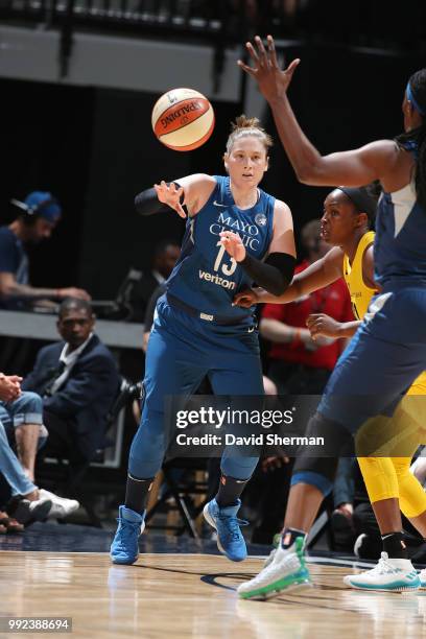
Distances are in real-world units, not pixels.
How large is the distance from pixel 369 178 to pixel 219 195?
274cm

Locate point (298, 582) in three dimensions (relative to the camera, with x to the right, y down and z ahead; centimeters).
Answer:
(29, 91, 800)

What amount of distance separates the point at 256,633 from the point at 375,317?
4.69 ft

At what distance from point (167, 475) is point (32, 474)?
132 centimetres

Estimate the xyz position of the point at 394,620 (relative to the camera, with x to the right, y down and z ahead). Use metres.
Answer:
(0.63, 1.04, 8.04)

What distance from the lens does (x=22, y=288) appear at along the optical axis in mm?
19125

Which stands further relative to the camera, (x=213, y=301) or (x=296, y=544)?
(x=213, y=301)

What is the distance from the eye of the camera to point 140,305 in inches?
813

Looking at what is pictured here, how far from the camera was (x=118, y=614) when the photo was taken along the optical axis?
7.58m

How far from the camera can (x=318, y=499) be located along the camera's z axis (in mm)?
8125

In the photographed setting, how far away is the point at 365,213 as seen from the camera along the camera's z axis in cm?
1027

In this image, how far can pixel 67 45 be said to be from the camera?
21531 millimetres

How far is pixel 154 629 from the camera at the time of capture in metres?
7.14

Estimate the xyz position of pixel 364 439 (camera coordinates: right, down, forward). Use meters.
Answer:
(0.65, 0.51, 9.85)

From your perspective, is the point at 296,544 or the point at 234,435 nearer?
the point at 296,544

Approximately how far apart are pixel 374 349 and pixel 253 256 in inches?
95.3

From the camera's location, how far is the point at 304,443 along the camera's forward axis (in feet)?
27.2

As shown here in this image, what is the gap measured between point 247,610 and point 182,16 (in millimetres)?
15627

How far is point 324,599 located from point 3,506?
5.12 metres

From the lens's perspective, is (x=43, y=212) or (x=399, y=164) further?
(x=43, y=212)

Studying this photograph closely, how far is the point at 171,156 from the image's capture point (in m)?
26.8

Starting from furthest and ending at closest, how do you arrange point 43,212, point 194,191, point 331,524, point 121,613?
point 43,212
point 331,524
point 194,191
point 121,613

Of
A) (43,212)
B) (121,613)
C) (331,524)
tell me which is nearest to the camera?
(121,613)
